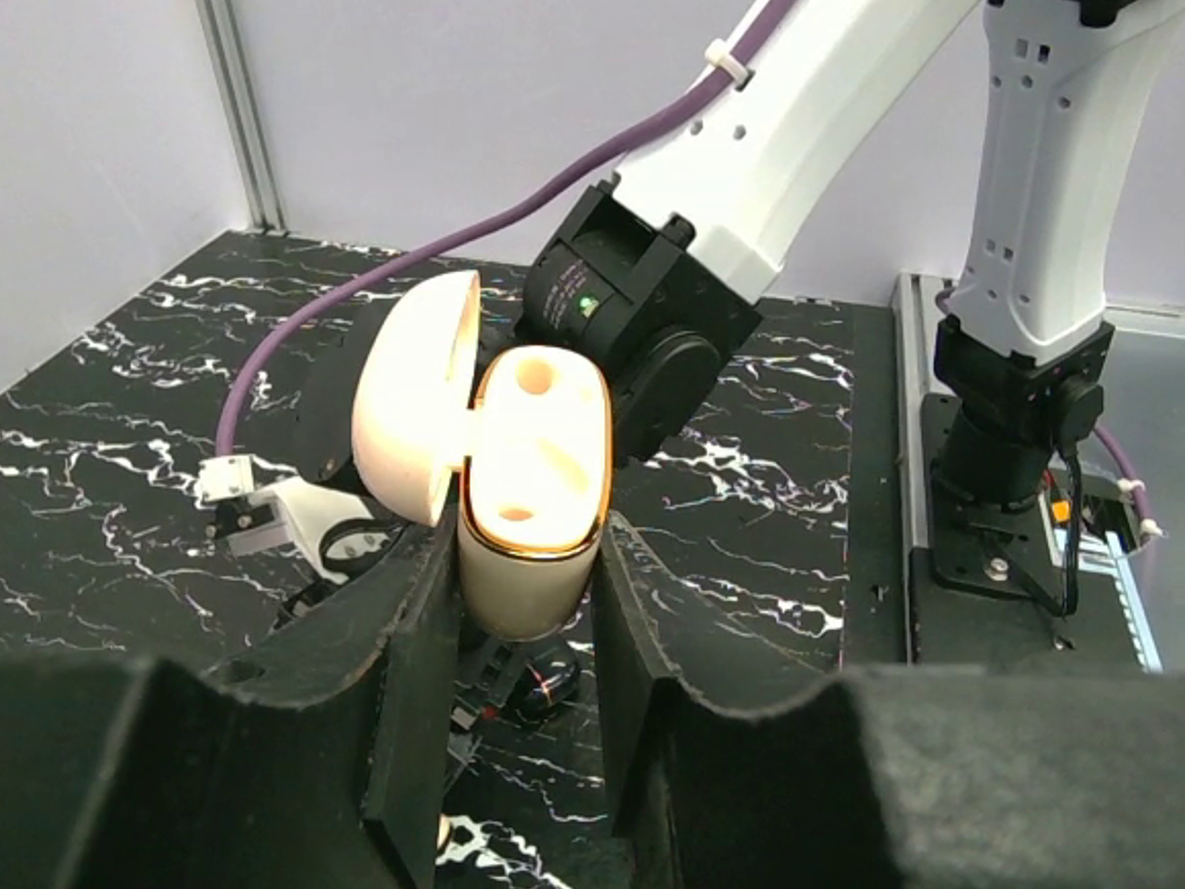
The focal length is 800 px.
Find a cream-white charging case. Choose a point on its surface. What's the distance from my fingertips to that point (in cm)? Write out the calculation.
Where the fingertips would meet: pixel (523, 532), depth ~ 14.9 cm
Cream-white charging case: pixel (528, 450), depth ~ 12.9 cm
Ahead = object depth - fingertip depth = 12.9 - 14.9 = -2.0 cm
Right of the fingertips ~ 0.1 cm
Down from the fingertips ~ -1.6 cm
Straight-line distance = sqrt(ahead**2 + right**2 + down**2) = sqrt((-2.0)**2 + 0.1**2 + (-1.6)**2) = 2.6 cm
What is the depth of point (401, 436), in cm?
11.6
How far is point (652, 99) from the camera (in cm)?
76.8
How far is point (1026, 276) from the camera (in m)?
0.413
